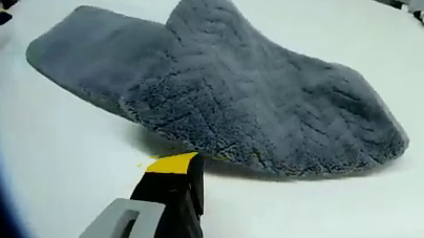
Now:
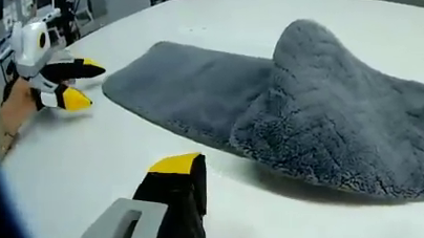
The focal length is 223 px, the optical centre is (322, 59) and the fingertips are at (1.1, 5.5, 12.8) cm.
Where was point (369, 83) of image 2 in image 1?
[266, 55]
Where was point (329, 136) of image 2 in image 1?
[205, 101]
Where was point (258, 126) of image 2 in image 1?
[142, 87]
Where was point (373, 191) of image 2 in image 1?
[250, 163]
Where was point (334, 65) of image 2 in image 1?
[226, 32]
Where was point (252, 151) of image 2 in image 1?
[135, 113]
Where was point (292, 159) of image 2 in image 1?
[168, 123]
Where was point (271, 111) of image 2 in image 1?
[154, 73]
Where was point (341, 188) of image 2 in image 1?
[217, 157]
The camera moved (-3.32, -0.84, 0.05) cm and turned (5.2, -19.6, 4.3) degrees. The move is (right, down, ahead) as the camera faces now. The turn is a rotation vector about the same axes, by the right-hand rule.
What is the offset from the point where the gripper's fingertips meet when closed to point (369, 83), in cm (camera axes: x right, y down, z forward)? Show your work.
Match in image 1: (266, 55)
Lens distortion: too large to triangulate
Depth ≈ 25.6 cm
Right of the camera ≈ 5.6 cm
Down from the camera ≈ 2.8 cm
Offset = (right, down, depth) − fingertips = (5.6, 2.8, 25.6) − (1.1, 5.5, 12.8) = (4.5, -2.7, 12.8) cm
Is that point where the fingertips would close? no
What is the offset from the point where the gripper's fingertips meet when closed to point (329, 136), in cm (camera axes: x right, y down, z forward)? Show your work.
Match in image 1: (205, 101)
Lens distortion: too large to triangulate
Depth ≈ 15.5 cm
Right of the camera ≈ 0.5 cm
Down from the camera ≈ 5.6 cm
Offset = (right, down, depth) − fingertips = (0.5, 5.6, 15.5) − (1.1, 5.5, 12.8) = (-0.6, 0.1, 2.7) cm
Is that point where the fingertips would close? no
